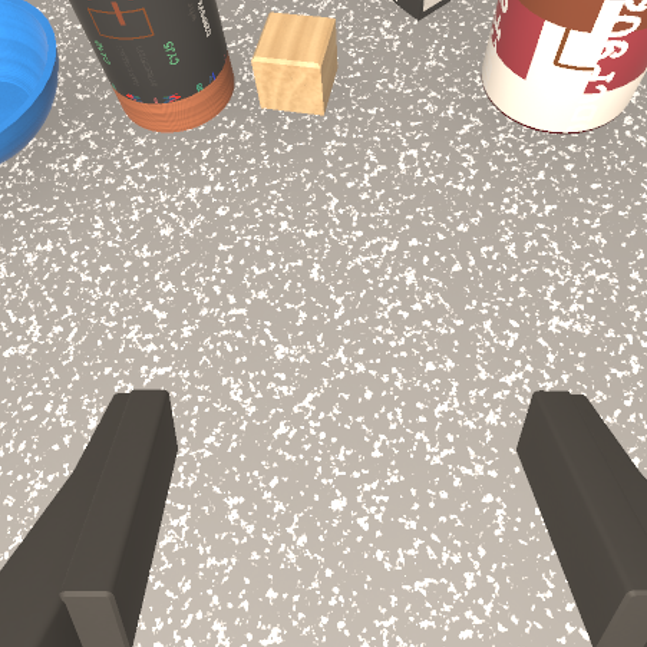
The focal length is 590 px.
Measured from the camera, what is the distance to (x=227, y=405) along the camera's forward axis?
6.90 inches

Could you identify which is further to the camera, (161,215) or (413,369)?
(161,215)

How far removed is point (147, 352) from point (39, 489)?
0.05 metres

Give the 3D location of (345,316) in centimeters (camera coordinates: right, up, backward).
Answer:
(0.7, 0.2, -18.5)

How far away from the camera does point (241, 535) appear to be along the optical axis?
16.1 cm

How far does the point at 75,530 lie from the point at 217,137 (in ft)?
0.53

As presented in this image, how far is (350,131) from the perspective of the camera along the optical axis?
21.4 centimetres

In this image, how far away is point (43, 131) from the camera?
0.22 m

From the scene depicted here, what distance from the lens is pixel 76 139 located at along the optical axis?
0.722ft

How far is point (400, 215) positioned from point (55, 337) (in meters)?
0.12

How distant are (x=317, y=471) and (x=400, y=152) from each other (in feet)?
0.38

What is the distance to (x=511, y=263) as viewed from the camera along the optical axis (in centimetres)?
18.9

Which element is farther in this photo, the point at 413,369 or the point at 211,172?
the point at 211,172

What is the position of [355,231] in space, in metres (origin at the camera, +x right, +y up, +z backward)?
(0.011, 0.031, -0.197)

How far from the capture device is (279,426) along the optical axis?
17.2cm

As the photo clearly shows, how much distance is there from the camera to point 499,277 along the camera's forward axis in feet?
0.61
